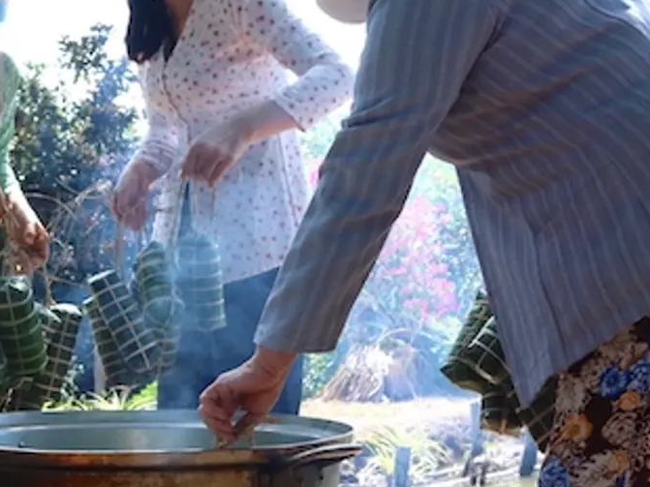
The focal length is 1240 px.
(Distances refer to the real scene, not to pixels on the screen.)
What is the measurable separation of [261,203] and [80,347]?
4107mm

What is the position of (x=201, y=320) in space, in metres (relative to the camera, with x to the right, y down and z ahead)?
(-0.28, 0.17, 2.76)

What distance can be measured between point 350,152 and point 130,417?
3.52 ft

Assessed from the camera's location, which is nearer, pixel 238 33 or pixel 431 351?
pixel 238 33

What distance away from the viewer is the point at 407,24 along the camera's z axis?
1.87 m

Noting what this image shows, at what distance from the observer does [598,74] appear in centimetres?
194

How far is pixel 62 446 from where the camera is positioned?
8.76 feet

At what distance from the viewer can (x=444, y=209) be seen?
12.7 metres

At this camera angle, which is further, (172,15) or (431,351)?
(431,351)

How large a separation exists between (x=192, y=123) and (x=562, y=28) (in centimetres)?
127

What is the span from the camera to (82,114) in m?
10.8

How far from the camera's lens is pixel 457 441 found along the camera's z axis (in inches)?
417

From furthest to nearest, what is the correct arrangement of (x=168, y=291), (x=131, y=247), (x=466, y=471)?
(x=466, y=471)
(x=131, y=247)
(x=168, y=291)

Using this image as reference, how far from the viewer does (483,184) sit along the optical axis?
6.93 feet

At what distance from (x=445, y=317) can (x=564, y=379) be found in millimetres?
10109

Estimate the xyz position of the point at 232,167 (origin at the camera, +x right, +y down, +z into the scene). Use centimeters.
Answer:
(-22, -18, 293)

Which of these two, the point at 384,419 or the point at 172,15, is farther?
the point at 384,419

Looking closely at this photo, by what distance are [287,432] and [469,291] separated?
9.93 meters

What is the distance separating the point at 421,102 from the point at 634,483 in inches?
27.6

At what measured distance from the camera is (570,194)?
196 cm

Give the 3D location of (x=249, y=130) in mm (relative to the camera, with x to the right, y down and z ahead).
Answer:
(-164, -244, 2688)

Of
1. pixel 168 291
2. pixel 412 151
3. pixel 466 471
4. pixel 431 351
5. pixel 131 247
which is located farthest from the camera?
pixel 431 351

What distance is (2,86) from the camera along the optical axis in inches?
124
